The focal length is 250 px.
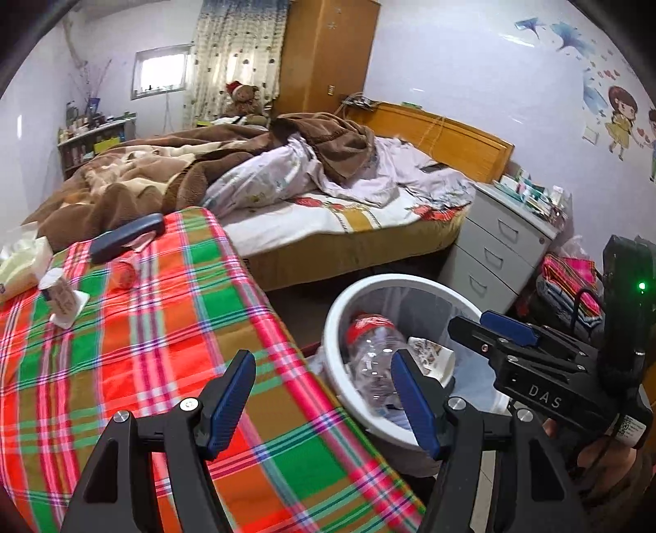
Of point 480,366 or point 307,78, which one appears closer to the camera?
point 480,366

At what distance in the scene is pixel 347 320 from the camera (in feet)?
0.95

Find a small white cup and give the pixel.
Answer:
(60,293)

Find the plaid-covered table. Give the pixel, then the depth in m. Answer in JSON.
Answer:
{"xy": [135, 361], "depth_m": 0.188}

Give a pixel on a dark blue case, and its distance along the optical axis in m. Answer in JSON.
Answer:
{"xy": [127, 238], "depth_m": 0.298}

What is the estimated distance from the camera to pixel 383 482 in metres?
0.15

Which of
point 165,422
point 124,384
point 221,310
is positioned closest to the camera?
point 165,422

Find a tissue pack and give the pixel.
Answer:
(21,267)

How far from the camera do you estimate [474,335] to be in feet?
0.47

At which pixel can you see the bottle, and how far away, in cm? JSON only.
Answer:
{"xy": [375, 353], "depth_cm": 23.0}

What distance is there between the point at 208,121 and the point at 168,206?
215.2 centimetres

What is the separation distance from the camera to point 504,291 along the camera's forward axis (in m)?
0.85

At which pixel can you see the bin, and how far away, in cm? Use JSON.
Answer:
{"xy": [340, 320], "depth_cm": 27.0}

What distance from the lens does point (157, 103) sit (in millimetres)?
1478

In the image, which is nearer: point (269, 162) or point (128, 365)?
point (128, 365)

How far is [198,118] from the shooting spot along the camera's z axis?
1780 mm

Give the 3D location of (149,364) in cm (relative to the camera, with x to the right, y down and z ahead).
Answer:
(-16.9, 7.4, 19.1)

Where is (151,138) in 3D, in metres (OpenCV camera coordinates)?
(-1.079, -0.924, 1.083)

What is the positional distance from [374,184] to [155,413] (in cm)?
95.9

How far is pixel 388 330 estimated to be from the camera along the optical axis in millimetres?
248

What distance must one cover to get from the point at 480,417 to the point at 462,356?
30.7cm

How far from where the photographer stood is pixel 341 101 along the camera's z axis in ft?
5.56

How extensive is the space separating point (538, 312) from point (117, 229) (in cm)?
106.0
